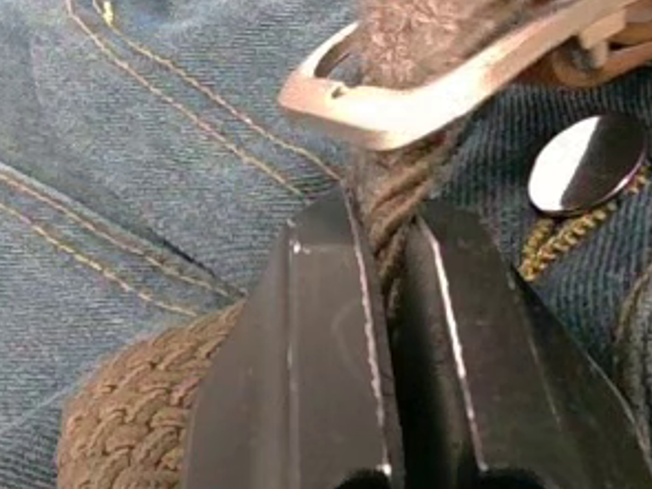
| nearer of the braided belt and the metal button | The braided belt |
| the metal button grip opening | 1.6 centimetres |
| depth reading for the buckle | 7.5 centimetres |
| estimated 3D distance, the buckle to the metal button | 4.0 centimetres |
